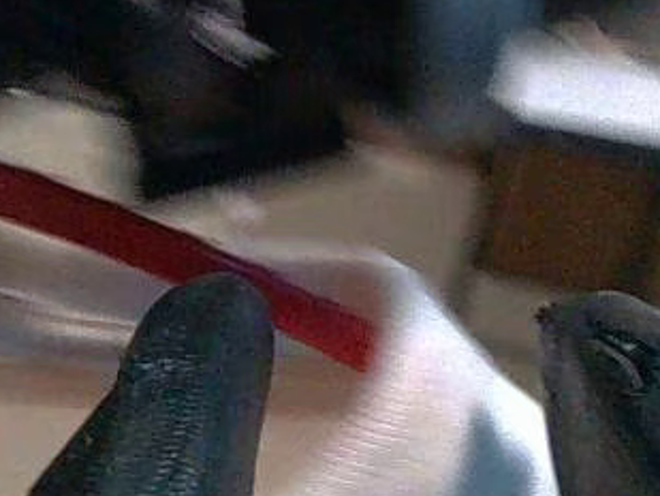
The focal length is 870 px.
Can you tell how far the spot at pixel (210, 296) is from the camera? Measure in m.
Around 0.087 metres.
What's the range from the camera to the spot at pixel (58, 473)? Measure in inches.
Roughly 2.6 inches.
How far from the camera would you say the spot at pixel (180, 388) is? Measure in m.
Depth: 0.071 metres.
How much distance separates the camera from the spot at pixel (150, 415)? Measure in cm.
I'd say 6.9 centimetres.
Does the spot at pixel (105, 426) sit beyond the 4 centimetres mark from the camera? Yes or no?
Yes.
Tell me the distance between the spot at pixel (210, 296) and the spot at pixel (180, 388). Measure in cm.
I'd say 1.7 centimetres.
